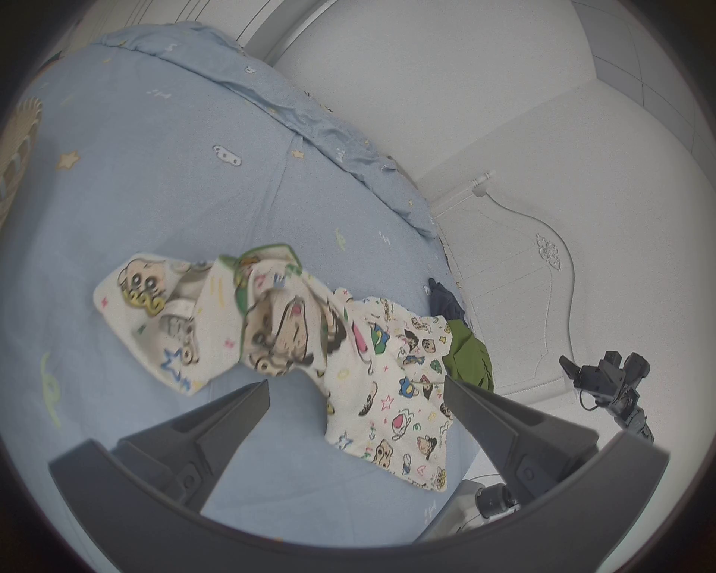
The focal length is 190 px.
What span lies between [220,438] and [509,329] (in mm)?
1123

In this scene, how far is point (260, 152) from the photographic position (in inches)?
11.49

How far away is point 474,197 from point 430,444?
1398mm

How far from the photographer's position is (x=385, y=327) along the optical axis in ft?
0.966

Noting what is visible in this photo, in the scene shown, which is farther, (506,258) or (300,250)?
(506,258)

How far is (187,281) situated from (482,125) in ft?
6.819

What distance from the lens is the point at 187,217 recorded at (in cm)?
16.0

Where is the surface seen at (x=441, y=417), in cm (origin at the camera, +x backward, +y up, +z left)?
(-33.3, -26.9, -17.3)

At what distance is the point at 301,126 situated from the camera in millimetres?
422

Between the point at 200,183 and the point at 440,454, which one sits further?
the point at 440,454

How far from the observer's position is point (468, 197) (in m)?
1.160

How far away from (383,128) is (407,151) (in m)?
0.296

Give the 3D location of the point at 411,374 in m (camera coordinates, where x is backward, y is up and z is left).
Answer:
(-0.328, -0.161, -0.098)

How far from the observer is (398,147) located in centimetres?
138.4

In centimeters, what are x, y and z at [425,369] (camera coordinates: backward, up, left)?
(-38.1, -17.6, -14.4)

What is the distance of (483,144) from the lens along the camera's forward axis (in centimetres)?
118.3

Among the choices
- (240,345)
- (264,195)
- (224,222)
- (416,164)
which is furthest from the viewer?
(416,164)

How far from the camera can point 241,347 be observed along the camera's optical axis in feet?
0.392

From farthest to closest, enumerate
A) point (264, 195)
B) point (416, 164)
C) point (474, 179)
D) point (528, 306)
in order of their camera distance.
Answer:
point (416, 164)
point (474, 179)
point (528, 306)
point (264, 195)

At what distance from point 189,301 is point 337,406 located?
15.4cm

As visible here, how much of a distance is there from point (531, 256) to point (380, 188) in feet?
2.864

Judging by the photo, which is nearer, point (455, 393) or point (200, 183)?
point (455, 393)

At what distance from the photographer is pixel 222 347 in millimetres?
114
